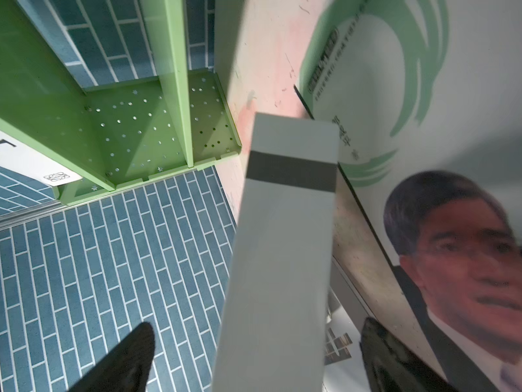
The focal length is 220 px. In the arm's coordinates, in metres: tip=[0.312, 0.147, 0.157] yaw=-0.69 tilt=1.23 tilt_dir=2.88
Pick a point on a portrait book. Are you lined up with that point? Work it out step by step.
Portrait book: pixel (464, 271)
Where the gripper would land if lowered vertically: (431, 246)
Gap right in the picture: about 0.017 m
Gap up in the picture: about 0.003 m
Picture right, in the arm's axes = (cos(yaw), sin(yaw)) = (cos(-0.69), sin(-0.69)) = (0.771, -0.637)
Picture up, in the arm's axes = (-sin(yaw), cos(yaw)) = (0.637, 0.771)
Move = gap right * picture right + gap up * picture up = 0.017 * (0.771, -0.637) + 0.003 * (0.637, 0.771) = (0.015, -0.009) m
Goal = tip + move = (0.312, 0.147) + (0.015, -0.009) = (0.327, 0.138) m
Distance to move = sqrt(0.015^2 + (-0.009)^2) = 0.017 m
Lined up (within 0.02 m)? 0.017 < 0.02, so yes
